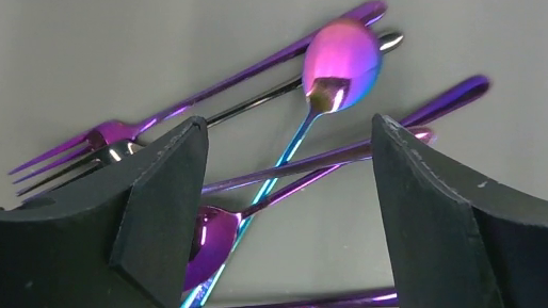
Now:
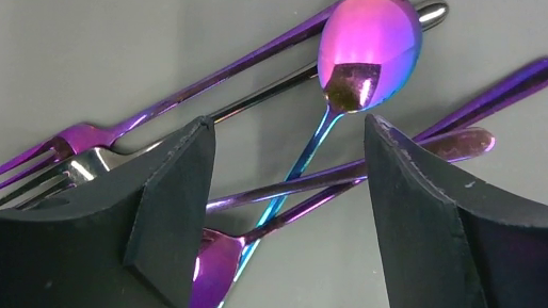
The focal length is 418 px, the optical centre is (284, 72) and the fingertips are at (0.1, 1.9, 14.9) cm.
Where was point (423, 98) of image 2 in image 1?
[382, 105]
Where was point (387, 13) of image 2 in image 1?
[355, 40]
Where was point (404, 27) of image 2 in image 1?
[368, 51]
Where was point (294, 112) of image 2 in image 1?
[284, 113]
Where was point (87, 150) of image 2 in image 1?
[117, 142]
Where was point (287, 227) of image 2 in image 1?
[277, 204]
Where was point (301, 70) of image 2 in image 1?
[290, 81]
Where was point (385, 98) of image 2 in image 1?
[352, 104]
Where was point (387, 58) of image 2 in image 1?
[355, 74]
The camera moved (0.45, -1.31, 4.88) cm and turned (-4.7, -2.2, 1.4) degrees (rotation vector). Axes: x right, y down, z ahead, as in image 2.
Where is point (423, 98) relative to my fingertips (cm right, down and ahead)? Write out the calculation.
Same point in image 1: (382, 105)
Lens distortion: small
Corrected for the turn = (382, 105) rotated by (4.7, 2.2, -1.4) degrees = (399, 68)
Disparity in y = 68 - 98 = -30 px
Pixels from centre = 68 - 72 = -4 px
Depth = (focal length * move down - pixels from centre * move ahead) / disparity = (418 * (-1.31) - (-4) * 4.88) / (-30) = (-547.58 - (-19.52)) / (-30) = -528.06 / (-30) = 17.6 cm
Right of the camera = (x - centre x) * depth / focal length = (423 - 284) * 17.6 / 418 = 5.9 cm
Down from the camera = (y - centre y) * depth / focal length = (98 - 72) * 17.6 / 418 = 1.1 cm
Offset = (right, down, depth) - fingertips = (5.9, 1.1, 17.6) - (0.1, 1.9, 14.9) = (5.8, -0.8, 2.7) cm
Would the fingertips close on that exact spot? no
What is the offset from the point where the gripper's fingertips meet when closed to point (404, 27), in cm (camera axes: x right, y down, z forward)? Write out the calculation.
Same point in image 1: (368, 51)
Lens distortion: small
Corrected for the turn = (368, 51) rotated by (4.7, 2.2, -1.4) degrees = (385, 14)
Disparity in x = 385 - 404 = -19 px
Pixels from centre = 385 - 284 = 101 px
Depth = (focal length * move right - pixels from centre * move ahead) / disparity = (418 * 0.45 - 101 * 4.88) / (-19) = (188.1 - 492.88) / (-19) = -304.78 / (-19) = 16.0 cm
Right of the camera = (x - centre x) * depth / focal length = (404 - 284) * 16.0 / 418 = 4.6 cm
Down from the camera = (y - centre y) * depth / focal length = (27 - 72) * 16.0 / 418 = -1.7 cm
Offset = (right, down, depth) - fingertips = (4.6, -1.7, 16.0) - (0.1, 1.9, 14.9) = (4.5, -3.6, 1.1) cm
Would the fingertips close on that exact spot? no
